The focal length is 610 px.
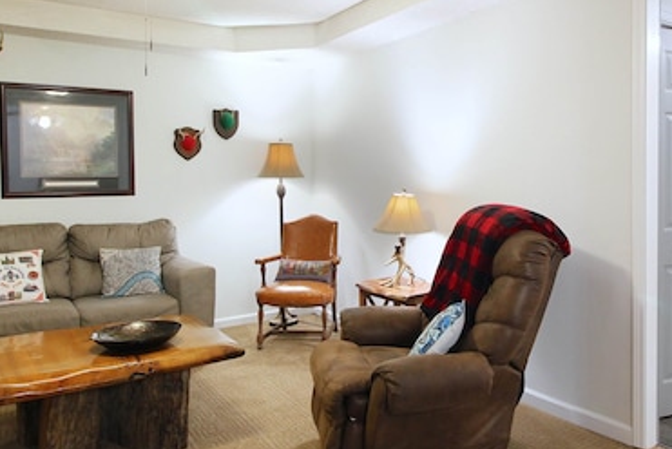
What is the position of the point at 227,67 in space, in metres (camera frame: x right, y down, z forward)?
(-0.90, -1.32, 5.29)

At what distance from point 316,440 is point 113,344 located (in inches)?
41.2

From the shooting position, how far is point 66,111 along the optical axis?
4660mm

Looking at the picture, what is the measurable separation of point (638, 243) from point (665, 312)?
0.63 meters

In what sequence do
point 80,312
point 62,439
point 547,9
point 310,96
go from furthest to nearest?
point 310,96 → point 80,312 → point 547,9 → point 62,439

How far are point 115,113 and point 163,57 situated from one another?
0.60m

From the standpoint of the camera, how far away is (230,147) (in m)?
5.33

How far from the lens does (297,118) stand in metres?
5.62

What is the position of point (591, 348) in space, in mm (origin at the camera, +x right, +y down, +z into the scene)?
(1301, 631, 2993)

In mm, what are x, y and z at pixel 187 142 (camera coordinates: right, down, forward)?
(-1180, -661, 5076)

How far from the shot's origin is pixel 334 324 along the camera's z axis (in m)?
5.04

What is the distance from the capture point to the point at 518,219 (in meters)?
2.73

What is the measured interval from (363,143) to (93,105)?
2.04 meters

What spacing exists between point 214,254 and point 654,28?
3.77m

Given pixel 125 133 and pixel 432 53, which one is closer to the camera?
pixel 432 53

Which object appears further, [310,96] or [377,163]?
[310,96]

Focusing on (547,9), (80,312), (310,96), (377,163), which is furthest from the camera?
(310,96)

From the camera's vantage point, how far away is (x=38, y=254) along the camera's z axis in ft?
14.0

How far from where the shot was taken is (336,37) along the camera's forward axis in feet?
14.9

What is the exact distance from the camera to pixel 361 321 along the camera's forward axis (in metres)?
3.04

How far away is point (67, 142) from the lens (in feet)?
15.3

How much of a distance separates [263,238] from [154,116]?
1356 millimetres

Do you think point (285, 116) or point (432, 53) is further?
point (285, 116)
